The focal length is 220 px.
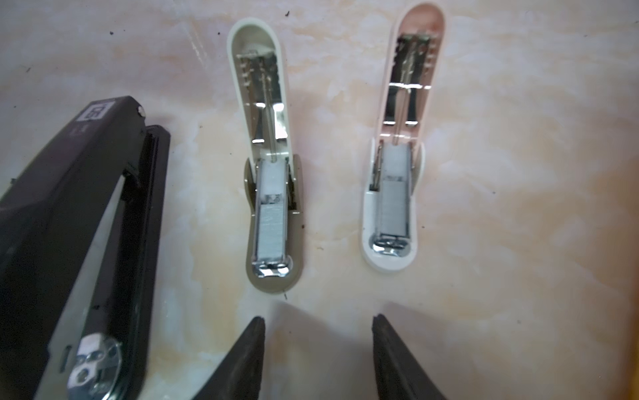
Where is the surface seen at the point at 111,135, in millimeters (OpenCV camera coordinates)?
(-103, -30, 112)

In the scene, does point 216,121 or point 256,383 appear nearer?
point 256,383

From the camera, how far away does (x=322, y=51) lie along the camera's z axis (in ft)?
0.637

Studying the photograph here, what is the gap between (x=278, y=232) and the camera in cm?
10.6

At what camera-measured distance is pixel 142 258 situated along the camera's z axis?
115mm

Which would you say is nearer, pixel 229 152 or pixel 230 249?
pixel 230 249

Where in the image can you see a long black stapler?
(68, 241)

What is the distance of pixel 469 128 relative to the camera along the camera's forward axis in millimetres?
150

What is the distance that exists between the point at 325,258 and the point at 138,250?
9.7 centimetres

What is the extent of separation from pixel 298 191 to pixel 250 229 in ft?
0.102

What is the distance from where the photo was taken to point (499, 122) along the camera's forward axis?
0.151 metres

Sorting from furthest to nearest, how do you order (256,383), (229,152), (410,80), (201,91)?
1. (201,91)
2. (229,152)
3. (410,80)
4. (256,383)

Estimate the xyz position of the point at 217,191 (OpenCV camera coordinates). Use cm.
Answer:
(-6.1, -0.5, 13.7)

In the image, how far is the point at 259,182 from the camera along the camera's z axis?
114 mm

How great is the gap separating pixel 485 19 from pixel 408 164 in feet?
0.648

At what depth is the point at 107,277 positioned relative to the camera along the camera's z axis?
0.110 metres

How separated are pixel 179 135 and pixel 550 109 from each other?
0.260 meters

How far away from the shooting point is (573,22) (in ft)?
0.646
